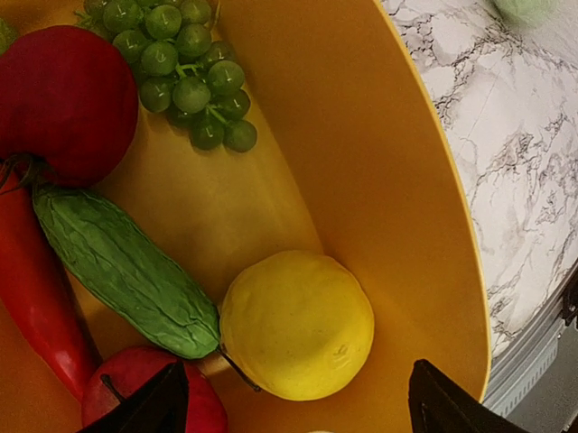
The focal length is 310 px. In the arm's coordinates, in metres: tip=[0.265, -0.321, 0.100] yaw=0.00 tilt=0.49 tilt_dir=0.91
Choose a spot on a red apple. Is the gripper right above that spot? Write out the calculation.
Red apple: at (133, 365)
Spot straight below the gripper: (279, 352)
Offset right in the image ≈ -0.066 m
Offset up in the image ≈ -0.016 m
Image right, in the arm's axes = (cos(yaw), sin(yaw)) = (cos(0.00), sin(0.00)) = (1.000, 0.000)
Image up, in the arm's axes = (-sin(yaw), cos(yaw)) = (0.000, 1.000)
Move = offset right × image right + offset up × image up = -0.066 × (1.000, 0.000) + (-0.016) × (0.000, 1.000) = (-0.066, -0.016) m
Target = tip + move = (0.265, -0.321) + (-0.066, -0.016) = (0.199, -0.337) m
Length of the move = √((-0.066)² + (-0.016)²) = 0.068 m
Lined up (within 0.02 m)? 0.068 ≥ 0.02, so no
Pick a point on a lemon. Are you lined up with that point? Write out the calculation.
Lemon: at (298, 315)
Spot straight below the gripper: (279, 352)
Offset right in the image ≈ 0.009 m
Offset up in the image ≈ 0.015 m
Image right, in the arm's axes = (cos(yaw), sin(yaw)) = (cos(0.00), sin(0.00)) = (1.000, 0.000)
Image up, in the arm's axes = (-sin(yaw), cos(yaw)) = (0.000, 1.000)
Move = offset right × image right + offset up × image up = 0.009 × (1.000, 0.000) + 0.015 × (0.000, 1.000) = (0.009, 0.015) m
Target = tip + move = (0.265, -0.321) + (0.009, 0.015) = (0.274, -0.306) m
Length of the move = √(0.009² + 0.015²) = 0.017 m
Lined up (within 0.02 m)? 0.017 < 0.02, so yes
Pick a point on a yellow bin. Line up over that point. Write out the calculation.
Yellow bin: at (348, 176)
Spot straight below the gripper: (279, 352)
Offset right in the image ≈ 0.031 m
Offset up in the image ≈ 0.070 m
Image right, in the arm's axes = (cos(yaw), sin(yaw)) = (cos(0.00), sin(0.00)) = (1.000, 0.000)
Image up, in the arm's axes = (-sin(yaw), cos(yaw)) = (0.000, 1.000)
Move = offset right × image right + offset up × image up = 0.031 × (1.000, 0.000) + 0.070 × (0.000, 1.000) = (0.031, 0.070) m
Target = tip + move = (0.265, -0.321) + (0.031, 0.070) = (0.296, -0.251) m
Length of the move = √(0.031² + 0.070²) = 0.077 m
Lined up before the move (within 0.02 m)? 0.077 ≥ 0.02, so no
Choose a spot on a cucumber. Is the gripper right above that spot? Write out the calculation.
Cucumber: at (97, 241)
Spot straight below the gripper: (279, 352)
Offset right in the image ≈ -0.075 m
Offset up in the image ≈ 0.045 m
Image right, in the arm's axes = (cos(yaw), sin(yaw)) = (cos(0.00), sin(0.00)) = (1.000, 0.000)
Image up, in the arm's axes = (-sin(yaw), cos(yaw)) = (0.000, 1.000)
Move = offset right × image right + offset up × image up = -0.075 × (1.000, 0.000) + 0.045 × (0.000, 1.000) = (-0.075, 0.045) m
Target = tip + move = (0.265, -0.321) + (-0.075, 0.045) = (0.190, -0.276) m
Length of the move = √((-0.075)² + 0.045²) = 0.087 m
Lined up (within 0.02 m)? 0.087 ≥ 0.02, so no
